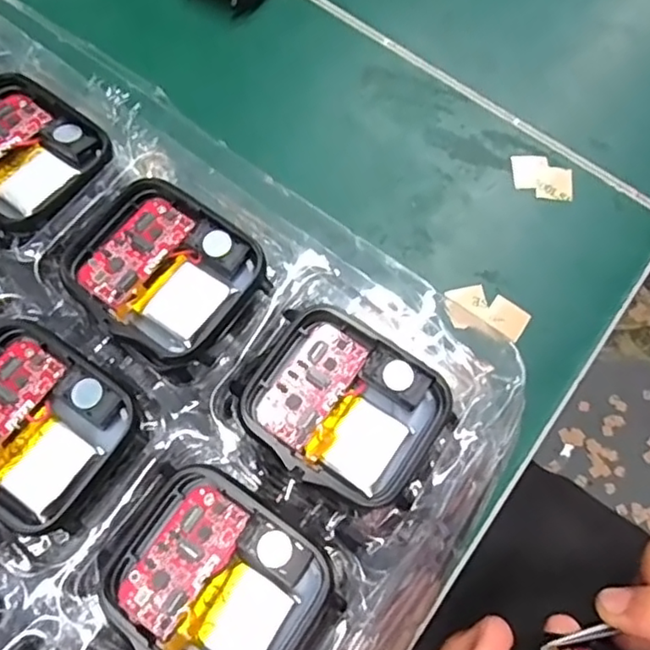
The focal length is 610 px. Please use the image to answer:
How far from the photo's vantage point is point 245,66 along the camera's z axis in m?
0.267

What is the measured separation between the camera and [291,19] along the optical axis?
27.8 centimetres

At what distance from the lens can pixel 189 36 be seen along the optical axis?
269 mm

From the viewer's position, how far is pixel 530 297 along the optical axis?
0.779 ft

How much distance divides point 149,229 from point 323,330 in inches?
2.02

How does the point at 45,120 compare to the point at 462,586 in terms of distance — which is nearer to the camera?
the point at 45,120

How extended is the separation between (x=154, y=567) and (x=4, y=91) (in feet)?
0.442

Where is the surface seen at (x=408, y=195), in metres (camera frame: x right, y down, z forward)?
(0.033, -0.052, 0.247)

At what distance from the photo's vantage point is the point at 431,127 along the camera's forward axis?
25.8 centimetres

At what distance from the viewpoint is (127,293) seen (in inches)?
5.84

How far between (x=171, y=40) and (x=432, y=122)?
119 millimetres

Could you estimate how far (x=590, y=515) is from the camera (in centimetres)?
32.4

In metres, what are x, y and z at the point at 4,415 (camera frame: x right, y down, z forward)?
(-0.074, 0.021, 0.141)

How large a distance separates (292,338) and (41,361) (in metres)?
0.060

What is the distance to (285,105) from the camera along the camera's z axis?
0.260 metres

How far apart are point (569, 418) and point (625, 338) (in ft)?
0.594

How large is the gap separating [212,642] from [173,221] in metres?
0.098

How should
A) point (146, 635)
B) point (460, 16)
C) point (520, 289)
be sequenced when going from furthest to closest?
point (460, 16) → point (520, 289) → point (146, 635)

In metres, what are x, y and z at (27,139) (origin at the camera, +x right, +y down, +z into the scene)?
(-0.081, -0.050, 0.166)

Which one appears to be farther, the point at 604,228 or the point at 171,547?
the point at 604,228

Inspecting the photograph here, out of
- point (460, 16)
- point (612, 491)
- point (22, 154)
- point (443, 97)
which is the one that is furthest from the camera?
point (612, 491)

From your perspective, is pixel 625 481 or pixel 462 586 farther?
pixel 625 481

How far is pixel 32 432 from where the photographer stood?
141 mm
